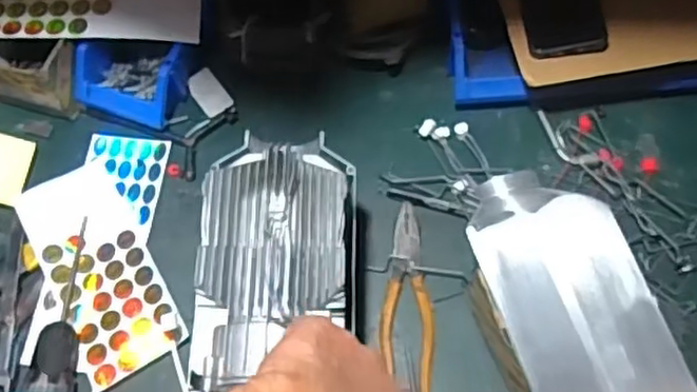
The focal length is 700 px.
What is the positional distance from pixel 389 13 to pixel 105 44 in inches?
13.06

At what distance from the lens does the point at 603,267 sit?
2.051ft

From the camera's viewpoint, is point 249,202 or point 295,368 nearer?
point 295,368

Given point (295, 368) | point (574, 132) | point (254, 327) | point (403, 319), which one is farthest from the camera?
point (574, 132)

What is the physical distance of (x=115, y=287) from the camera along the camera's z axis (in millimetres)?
741

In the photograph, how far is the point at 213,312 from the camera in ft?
1.85

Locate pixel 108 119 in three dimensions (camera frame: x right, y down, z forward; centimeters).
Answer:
(-28.5, -9.1, 81.4)

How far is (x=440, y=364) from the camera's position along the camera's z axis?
70.5 centimetres

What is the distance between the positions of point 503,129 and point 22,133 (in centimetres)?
56.5

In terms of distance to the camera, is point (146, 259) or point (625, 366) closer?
point (625, 366)

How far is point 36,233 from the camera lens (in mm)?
752

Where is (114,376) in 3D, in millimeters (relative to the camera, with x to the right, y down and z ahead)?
(-230, 177, 696)

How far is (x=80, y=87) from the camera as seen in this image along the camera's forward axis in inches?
31.10

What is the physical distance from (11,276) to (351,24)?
0.46 meters

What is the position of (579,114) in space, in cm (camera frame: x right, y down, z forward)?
(26.0, -9.3, 79.9)

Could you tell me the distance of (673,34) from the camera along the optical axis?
75.9 centimetres

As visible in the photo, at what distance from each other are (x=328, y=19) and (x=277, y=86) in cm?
9.9

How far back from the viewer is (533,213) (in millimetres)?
617

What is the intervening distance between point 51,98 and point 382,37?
37.9 cm

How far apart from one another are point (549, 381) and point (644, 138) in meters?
0.34

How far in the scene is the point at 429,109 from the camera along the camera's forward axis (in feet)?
2.69

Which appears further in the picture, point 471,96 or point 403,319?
point 471,96

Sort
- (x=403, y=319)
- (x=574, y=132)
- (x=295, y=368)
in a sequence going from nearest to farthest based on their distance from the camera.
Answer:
(x=295, y=368) → (x=403, y=319) → (x=574, y=132)
